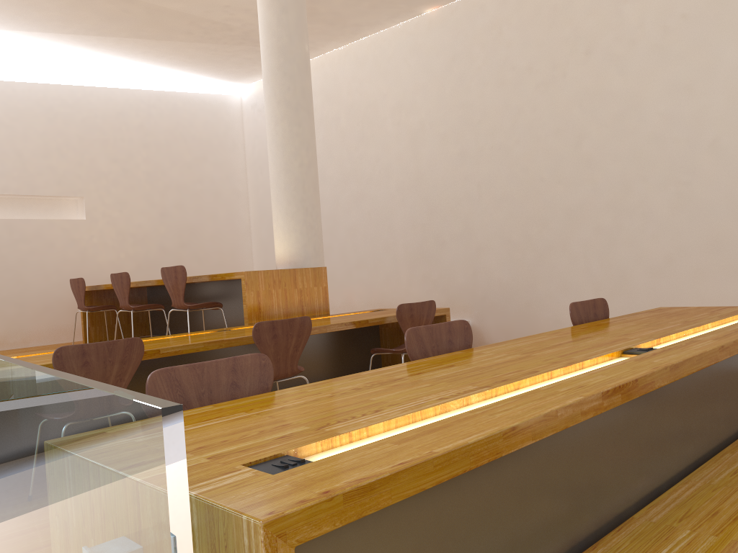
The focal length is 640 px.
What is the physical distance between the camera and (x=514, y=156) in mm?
5795

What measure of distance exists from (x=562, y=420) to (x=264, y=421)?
24.5 inches

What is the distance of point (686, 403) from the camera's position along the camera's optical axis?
1803 mm

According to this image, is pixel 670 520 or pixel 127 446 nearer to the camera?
pixel 127 446

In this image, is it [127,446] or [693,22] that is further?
[693,22]

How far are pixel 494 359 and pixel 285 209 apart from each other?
370 cm

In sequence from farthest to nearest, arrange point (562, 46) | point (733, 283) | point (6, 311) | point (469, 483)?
1. point (6, 311)
2. point (562, 46)
3. point (733, 283)
4. point (469, 483)

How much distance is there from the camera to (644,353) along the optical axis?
192cm

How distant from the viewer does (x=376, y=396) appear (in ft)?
5.11

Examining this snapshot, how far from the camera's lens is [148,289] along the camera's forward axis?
23.7 feet

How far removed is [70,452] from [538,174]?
16.9 feet

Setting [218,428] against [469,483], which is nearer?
[469,483]

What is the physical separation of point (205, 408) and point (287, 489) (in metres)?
0.70

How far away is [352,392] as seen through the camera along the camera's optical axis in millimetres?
1636

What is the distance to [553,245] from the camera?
5.57m

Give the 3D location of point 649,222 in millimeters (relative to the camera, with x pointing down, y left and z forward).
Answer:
(-417, -2180, 4964)

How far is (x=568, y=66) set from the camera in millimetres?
5376

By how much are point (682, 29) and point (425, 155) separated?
2.59 m

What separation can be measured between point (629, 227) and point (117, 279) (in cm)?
429

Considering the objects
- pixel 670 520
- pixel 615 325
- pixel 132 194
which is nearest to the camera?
pixel 670 520

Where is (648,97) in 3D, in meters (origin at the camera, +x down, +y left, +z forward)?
(-1.38, -2.15, 4.91)

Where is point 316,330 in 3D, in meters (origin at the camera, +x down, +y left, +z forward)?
(0.33, 0.32, 3.93)

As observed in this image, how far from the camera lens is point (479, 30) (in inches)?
236
